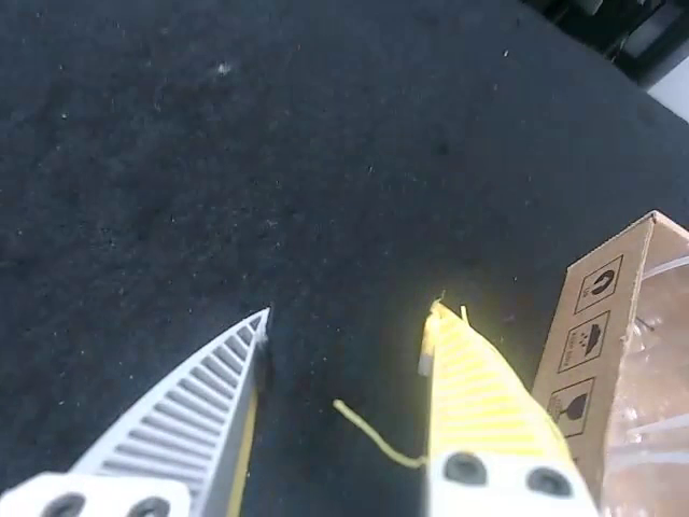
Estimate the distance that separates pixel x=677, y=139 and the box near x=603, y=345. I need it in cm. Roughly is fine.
It comes to 23 cm.
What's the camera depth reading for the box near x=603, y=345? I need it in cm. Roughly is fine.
It's 18 cm away.
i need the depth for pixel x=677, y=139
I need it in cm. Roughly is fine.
That's 33 cm.
